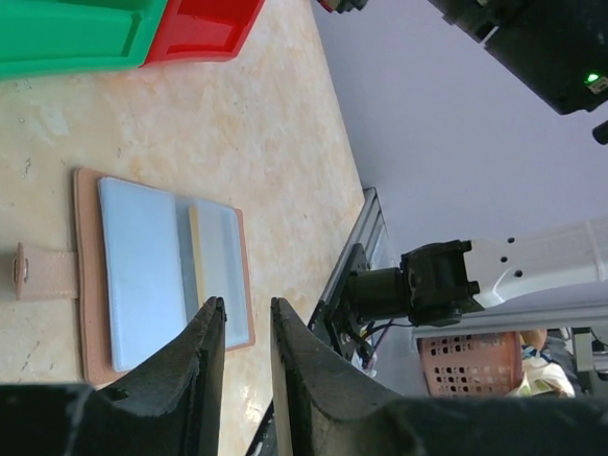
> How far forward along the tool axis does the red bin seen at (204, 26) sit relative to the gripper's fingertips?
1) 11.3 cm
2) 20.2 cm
2)
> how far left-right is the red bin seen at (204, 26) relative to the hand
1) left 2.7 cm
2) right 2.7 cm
1)
